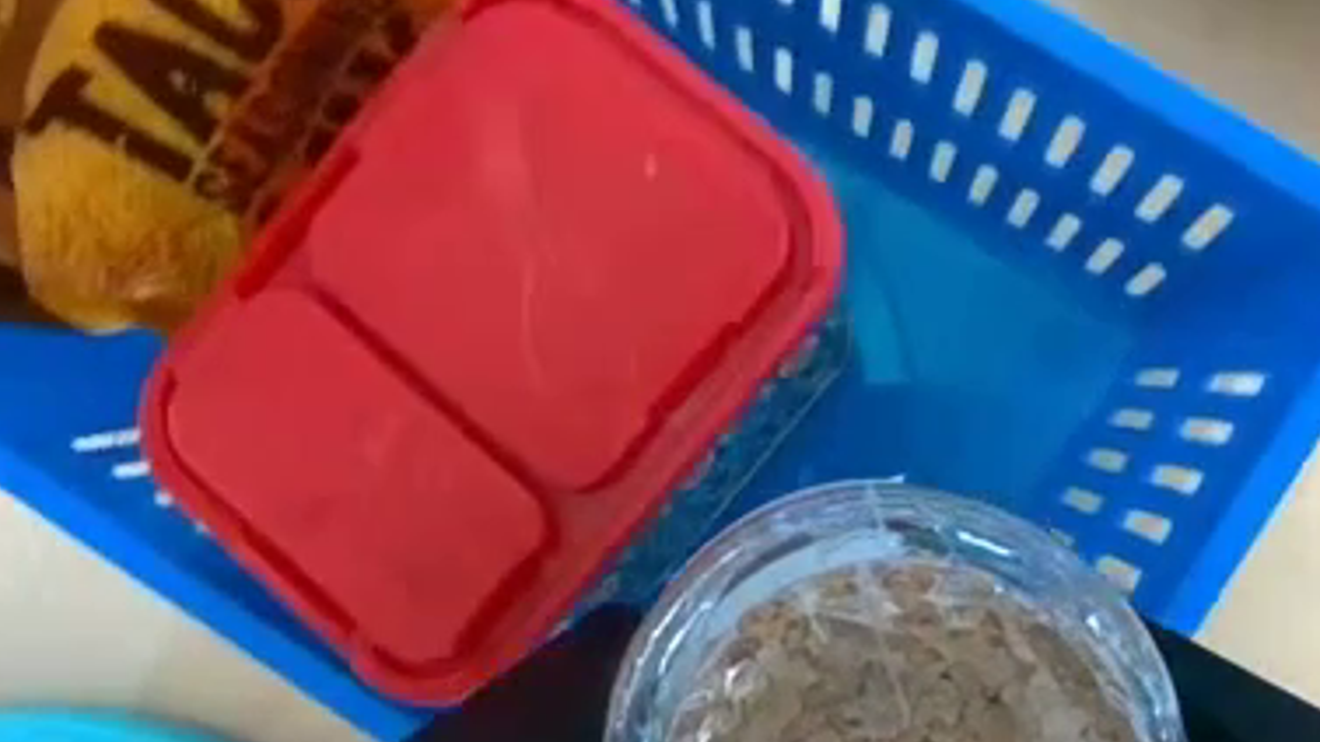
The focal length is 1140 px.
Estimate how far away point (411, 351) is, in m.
0.10
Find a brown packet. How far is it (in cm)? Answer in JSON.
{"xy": [47, 29], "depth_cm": 9.8}
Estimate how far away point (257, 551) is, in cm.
10.5
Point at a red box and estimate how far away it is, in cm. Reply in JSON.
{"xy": [498, 327], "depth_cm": 10.3}
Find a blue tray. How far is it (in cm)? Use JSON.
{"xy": [1160, 274], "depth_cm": 16.3}
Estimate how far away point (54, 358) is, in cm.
15.2
